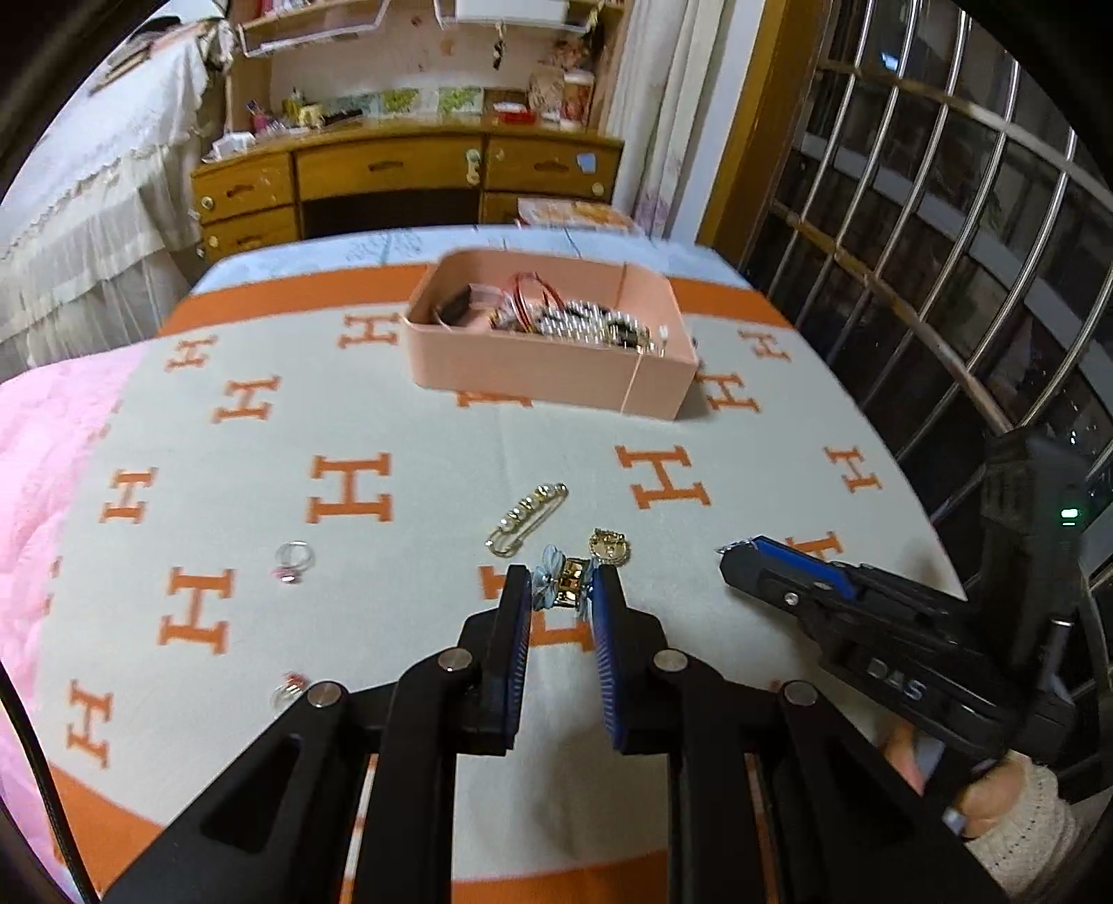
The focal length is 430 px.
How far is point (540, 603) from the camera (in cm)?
12.8
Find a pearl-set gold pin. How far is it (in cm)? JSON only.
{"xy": [527, 519], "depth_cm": 21.1}
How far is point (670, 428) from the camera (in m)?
0.269
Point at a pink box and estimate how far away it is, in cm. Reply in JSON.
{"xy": [550, 369], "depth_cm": 24.6}
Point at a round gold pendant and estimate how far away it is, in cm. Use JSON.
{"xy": [611, 550], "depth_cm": 20.5}
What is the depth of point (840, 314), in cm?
60.5
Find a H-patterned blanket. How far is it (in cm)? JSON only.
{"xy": [390, 425], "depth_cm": 23.9}
